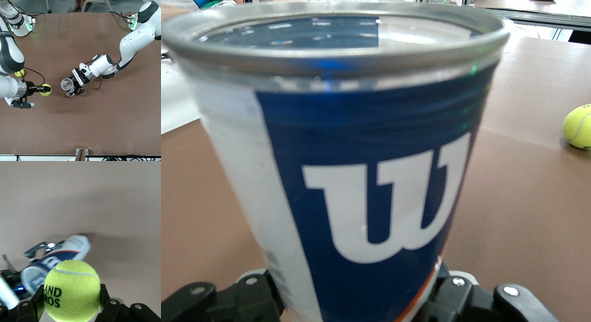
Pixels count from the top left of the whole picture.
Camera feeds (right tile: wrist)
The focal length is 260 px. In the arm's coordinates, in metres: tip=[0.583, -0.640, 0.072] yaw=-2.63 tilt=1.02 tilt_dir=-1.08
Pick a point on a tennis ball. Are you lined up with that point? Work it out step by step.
Tennis ball: pixel (579, 126)
Spot straight below the gripper: (364, 312)
Error right in the image ≈ 0.297 m
Error up in the image ≈ 0.228 m
Image right, in the arm's axes = (cos(yaw), sin(yaw)) = (cos(-2.63), sin(-2.63)) = (-0.872, -0.490)
Image up, in the arm's axes = (-sin(yaw), cos(yaw)) = (0.490, -0.872)
Move = error right · image right + error up · image up = 0.297 · (-0.872, -0.490) + 0.228 · (0.490, -0.872) = (-0.147, -0.344) m
Target = tip + move = (0.583, -0.640) + (-0.147, -0.344) = (0.436, -0.984) m
Length of the move = √((-0.147)² + (-0.344)²) = 0.374 m
Lined up (within 0.02 m)? 0.374 ≥ 0.02, so no
